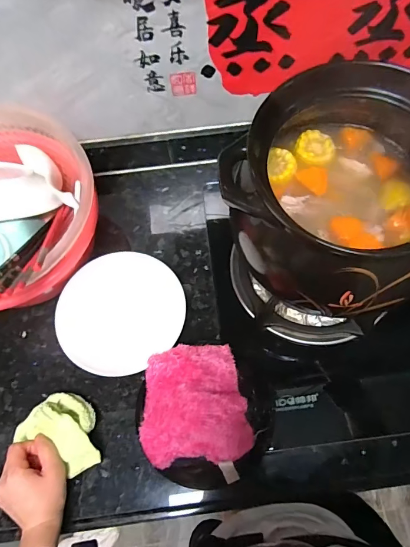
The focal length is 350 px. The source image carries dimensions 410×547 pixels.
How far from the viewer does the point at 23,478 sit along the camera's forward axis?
41.8 cm

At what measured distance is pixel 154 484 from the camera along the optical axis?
1.509 ft

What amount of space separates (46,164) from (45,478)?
434mm

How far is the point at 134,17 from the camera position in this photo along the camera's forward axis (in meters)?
0.474

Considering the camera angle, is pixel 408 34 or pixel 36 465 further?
pixel 408 34

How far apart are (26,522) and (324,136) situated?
1.975 ft

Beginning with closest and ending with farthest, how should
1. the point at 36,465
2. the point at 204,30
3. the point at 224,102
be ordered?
1. the point at 36,465
2. the point at 204,30
3. the point at 224,102

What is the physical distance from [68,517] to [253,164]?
49.3 cm

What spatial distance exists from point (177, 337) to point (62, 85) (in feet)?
1.278

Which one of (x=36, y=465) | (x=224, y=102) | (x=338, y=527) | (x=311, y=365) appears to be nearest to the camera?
(x=338, y=527)

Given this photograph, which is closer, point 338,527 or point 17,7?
point 338,527

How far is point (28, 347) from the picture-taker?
554mm

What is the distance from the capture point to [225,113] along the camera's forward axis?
0.613 m

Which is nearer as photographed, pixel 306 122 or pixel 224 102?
pixel 306 122

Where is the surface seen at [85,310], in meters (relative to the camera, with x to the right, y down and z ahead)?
(-0.166, 0.056, 0.511)

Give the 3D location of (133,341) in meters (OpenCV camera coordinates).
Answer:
(-0.098, 0.097, 0.493)

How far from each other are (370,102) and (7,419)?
2.090 feet

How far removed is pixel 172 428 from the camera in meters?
0.382

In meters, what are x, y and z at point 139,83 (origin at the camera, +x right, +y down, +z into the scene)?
(-0.090, -0.266, 0.549)

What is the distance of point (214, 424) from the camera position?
1.271ft

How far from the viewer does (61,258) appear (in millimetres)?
462

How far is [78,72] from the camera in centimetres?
53.4

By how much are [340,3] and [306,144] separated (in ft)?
0.581
